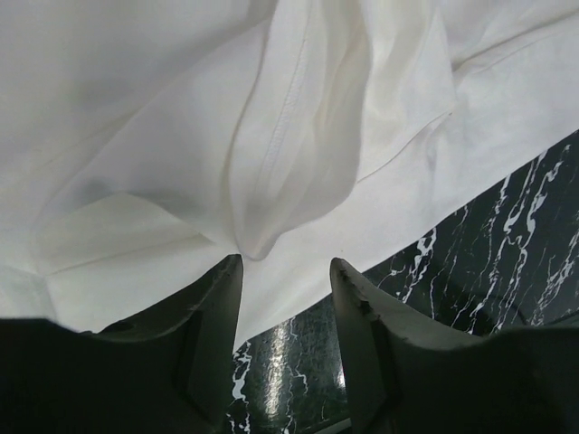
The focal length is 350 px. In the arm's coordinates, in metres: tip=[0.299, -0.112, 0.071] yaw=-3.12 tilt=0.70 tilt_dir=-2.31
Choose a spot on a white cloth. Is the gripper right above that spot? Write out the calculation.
White cloth: at (294, 135)
Where the gripper would land: (244, 229)
Offset right in the image ≈ 0.030 m
Offset up in the image ≈ 0.046 m
Image right, in the arm's axes = (cos(yaw), sin(yaw)) = (cos(-3.12), sin(-3.12)) = (-1.000, -0.022)
Image up, in the arm's axes = (-sin(yaw), cos(yaw)) = (0.022, -1.000)
Move = offset right · image right + offset up · image up = 0.030 · (-1.000, -0.022) + 0.046 · (0.022, -1.000) = (-0.029, -0.047) m
Target = tip + move = (0.299, -0.112) + (-0.029, -0.047) = (0.270, -0.159) m
Distance to move = √((-0.029)² + (-0.047)²) = 0.055 m
Lined up (within 0.02 m)? 0.055 ≥ 0.02, so no
